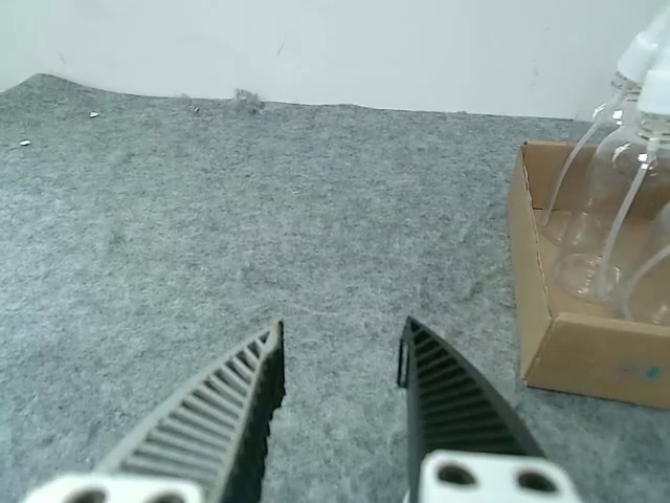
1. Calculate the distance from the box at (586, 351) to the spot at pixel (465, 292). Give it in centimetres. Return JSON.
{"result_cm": 9.3}
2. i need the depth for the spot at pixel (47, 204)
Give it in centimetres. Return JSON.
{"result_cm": 40.0}
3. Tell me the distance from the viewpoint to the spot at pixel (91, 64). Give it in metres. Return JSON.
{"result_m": 0.600}
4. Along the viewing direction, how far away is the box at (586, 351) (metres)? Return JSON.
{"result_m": 0.240}
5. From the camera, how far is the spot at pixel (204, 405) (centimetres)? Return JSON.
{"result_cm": 9.4}
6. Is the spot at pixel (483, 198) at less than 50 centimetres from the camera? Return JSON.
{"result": true}
